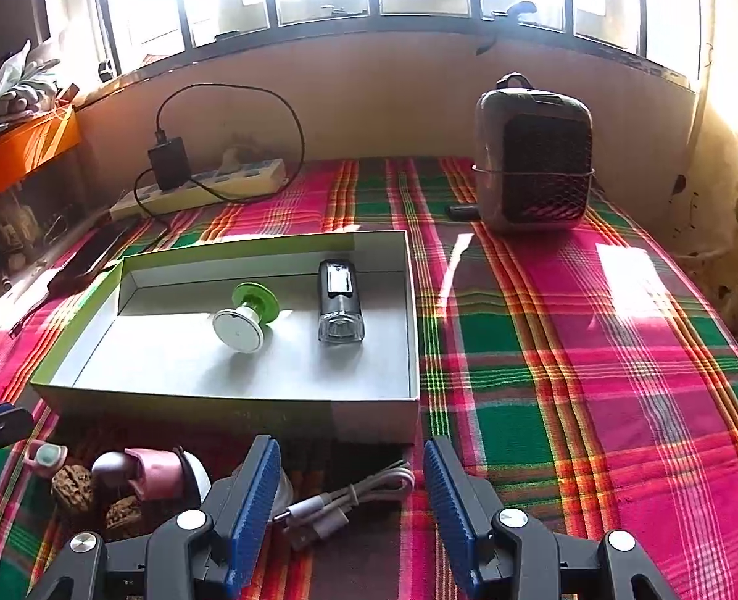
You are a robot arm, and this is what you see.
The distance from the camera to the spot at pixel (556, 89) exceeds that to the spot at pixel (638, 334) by 22 cm.
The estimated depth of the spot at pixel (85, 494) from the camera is 13 cm.
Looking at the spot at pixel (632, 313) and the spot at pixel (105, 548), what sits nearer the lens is the spot at pixel (105, 548).
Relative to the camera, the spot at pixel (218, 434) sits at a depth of 18 cm.
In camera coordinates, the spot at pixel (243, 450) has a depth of 17 cm.
